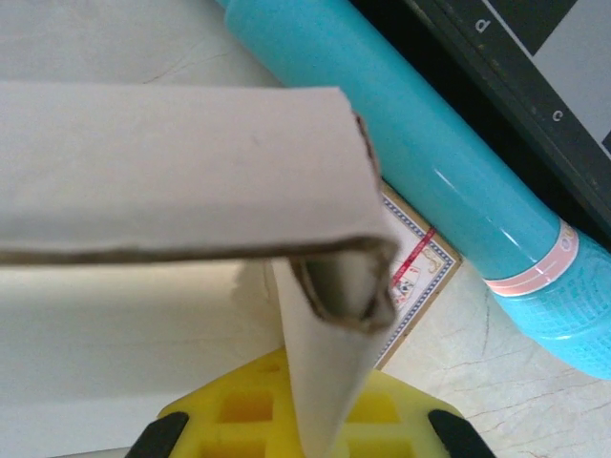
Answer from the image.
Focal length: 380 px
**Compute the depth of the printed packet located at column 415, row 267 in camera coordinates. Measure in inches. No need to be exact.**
5in, roughly.

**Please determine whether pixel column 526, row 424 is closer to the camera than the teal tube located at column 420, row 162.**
No

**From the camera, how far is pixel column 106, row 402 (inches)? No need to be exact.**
It's 5in away.

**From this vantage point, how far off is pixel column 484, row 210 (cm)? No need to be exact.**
Somewhere near 13cm.

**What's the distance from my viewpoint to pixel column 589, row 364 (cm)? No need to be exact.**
Maybe 15cm.

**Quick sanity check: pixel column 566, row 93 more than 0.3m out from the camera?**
No

